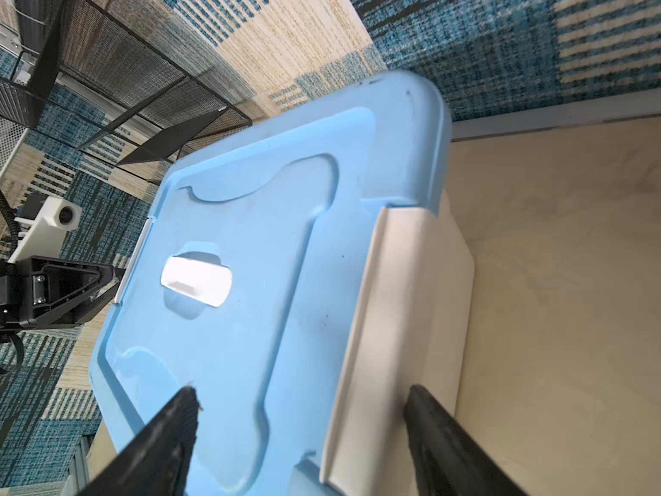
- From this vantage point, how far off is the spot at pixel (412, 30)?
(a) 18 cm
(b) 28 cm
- (b) 28 cm
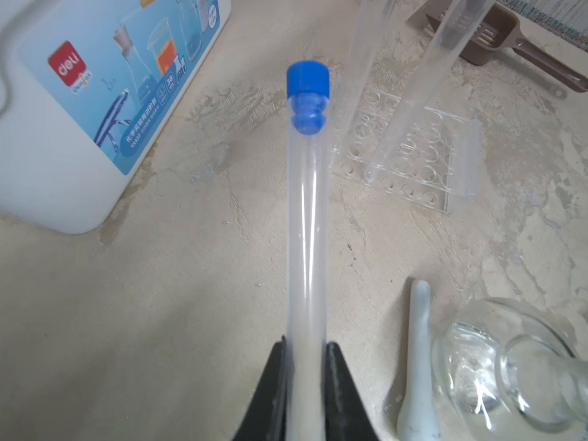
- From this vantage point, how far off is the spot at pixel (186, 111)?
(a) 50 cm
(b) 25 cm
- (b) 25 cm
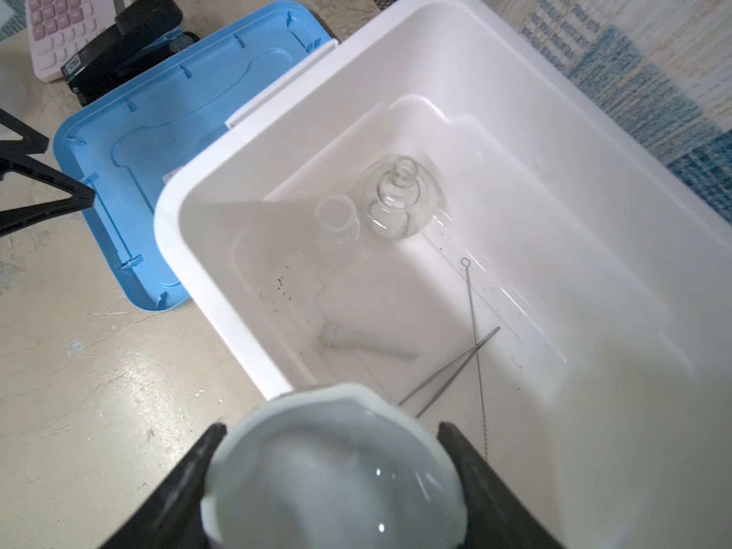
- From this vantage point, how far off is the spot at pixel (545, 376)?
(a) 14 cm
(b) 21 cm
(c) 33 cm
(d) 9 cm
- (c) 33 cm
